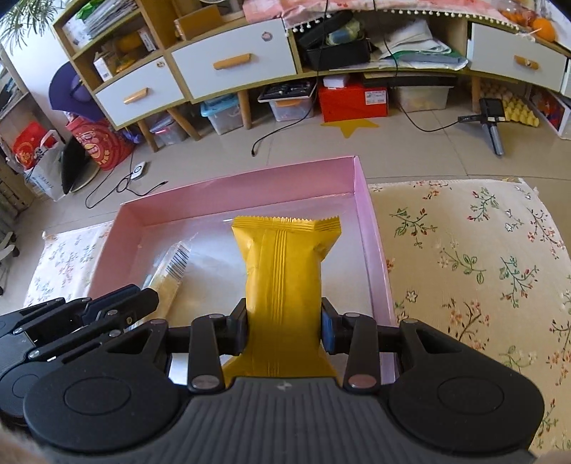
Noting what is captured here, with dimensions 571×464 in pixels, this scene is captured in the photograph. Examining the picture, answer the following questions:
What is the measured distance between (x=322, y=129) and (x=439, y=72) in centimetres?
45.0

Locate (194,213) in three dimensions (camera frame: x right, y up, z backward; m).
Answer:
(-0.092, 0.031, -0.264)

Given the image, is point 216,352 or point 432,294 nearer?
point 216,352

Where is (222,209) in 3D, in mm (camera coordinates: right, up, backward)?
(-61, 33, -259)

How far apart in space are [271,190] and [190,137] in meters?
0.946

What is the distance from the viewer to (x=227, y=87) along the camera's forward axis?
29.32 inches

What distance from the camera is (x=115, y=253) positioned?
23.8cm

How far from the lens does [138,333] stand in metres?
0.078

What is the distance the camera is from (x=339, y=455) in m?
0.035

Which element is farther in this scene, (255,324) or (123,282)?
(123,282)

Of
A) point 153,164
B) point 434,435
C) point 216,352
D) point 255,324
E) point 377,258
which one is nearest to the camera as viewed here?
point 434,435

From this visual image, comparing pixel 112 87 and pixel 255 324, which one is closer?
pixel 255 324

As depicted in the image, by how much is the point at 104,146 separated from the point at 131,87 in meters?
0.428

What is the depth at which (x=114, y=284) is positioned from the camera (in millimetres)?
230

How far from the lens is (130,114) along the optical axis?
818 millimetres

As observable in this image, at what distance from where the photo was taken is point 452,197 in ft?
0.696

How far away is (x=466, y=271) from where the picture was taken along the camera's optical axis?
0.574ft

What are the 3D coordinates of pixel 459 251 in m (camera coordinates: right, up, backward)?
(0.146, -0.007, -0.185)

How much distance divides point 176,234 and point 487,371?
27.7 centimetres

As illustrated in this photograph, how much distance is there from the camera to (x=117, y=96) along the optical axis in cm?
73.9

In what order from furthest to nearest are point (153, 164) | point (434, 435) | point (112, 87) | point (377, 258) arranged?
point (153, 164), point (112, 87), point (377, 258), point (434, 435)

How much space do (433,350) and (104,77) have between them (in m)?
1.150

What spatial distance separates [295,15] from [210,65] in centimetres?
30.5
